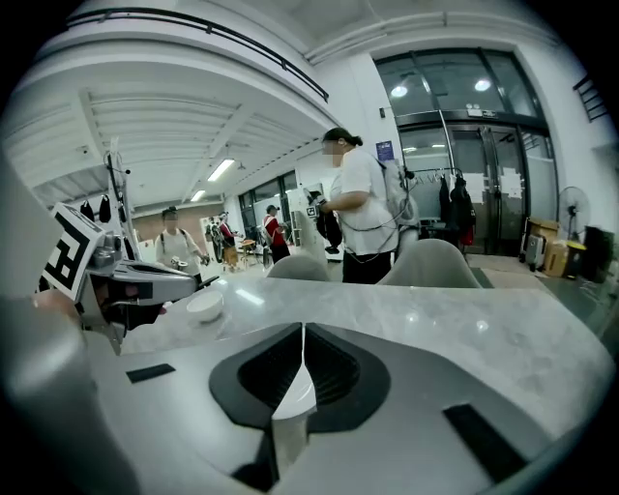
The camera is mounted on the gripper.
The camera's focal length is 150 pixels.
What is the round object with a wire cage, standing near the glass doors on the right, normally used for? Blowing air to cool people
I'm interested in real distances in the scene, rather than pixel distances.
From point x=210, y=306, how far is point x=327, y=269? About 0.4 m apart.
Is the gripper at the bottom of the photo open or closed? Closed, or nearly so
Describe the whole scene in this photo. A wide fisheye view shows a large indoor room with white walls, a raised level with a railing, and tall glass doors. Several people are standing around the room, with one in a white shirt and dark cap near the chairs. In front is a light marble-look table, with the gripper reaching over it.
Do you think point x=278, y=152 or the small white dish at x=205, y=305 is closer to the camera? That's the small white dish at x=205, y=305.
